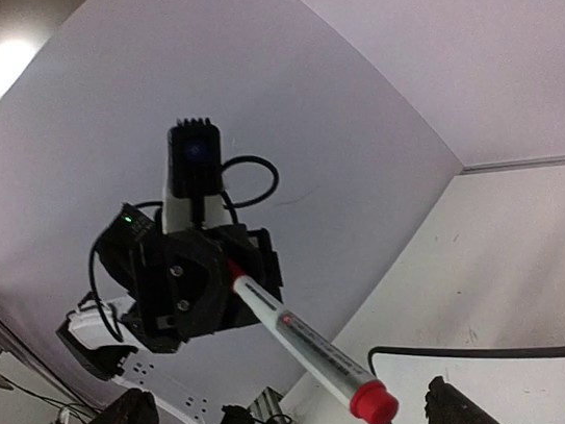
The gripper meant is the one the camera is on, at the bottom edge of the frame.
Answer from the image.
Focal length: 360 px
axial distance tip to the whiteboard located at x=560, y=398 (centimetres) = 3.9
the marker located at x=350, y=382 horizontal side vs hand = right
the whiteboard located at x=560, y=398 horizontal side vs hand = right
